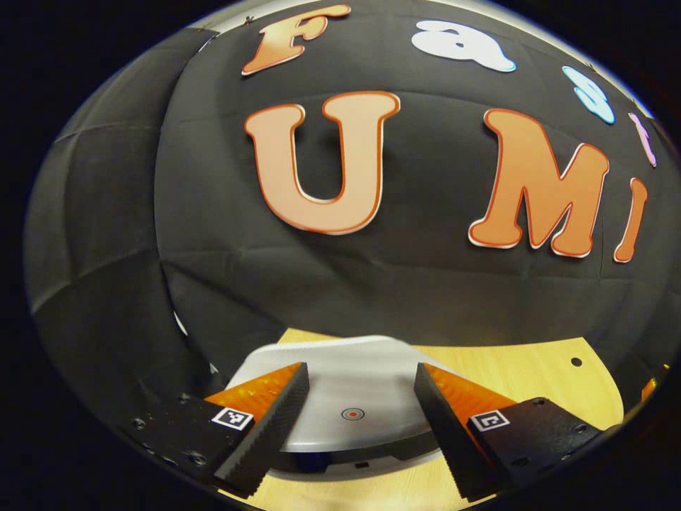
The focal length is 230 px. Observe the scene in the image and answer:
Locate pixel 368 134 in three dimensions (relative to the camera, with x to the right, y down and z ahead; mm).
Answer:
(44, -240, 342)

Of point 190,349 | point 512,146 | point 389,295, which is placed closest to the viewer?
point 512,146

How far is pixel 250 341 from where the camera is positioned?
664 millimetres

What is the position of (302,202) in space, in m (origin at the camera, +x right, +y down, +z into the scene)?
(-0.077, -0.119, 0.437)

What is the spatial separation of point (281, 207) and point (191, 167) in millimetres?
298

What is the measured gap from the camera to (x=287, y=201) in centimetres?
44.4

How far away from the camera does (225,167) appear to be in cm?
44.9

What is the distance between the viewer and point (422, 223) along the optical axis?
400 millimetres

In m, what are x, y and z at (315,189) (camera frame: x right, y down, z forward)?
(-0.050, -0.145, 0.421)

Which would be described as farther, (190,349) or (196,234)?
(190,349)

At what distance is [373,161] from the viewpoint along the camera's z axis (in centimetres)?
36.3

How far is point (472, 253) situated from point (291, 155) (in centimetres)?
42.4

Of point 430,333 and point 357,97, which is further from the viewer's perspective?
point 430,333

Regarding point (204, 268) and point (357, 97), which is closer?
point (357, 97)

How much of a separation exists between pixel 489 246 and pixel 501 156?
0.670ft

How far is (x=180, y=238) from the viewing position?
0.52 meters

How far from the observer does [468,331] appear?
0.50 metres

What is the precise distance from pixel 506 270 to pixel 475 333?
0.22 metres

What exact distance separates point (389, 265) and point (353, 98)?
1.251 ft

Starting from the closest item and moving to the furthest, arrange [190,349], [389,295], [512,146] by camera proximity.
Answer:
[512,146] < [389,295] < [190,349]

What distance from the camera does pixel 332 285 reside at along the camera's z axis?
1.689 feet

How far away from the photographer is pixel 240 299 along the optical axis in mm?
601

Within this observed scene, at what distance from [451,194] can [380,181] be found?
0.13 metres
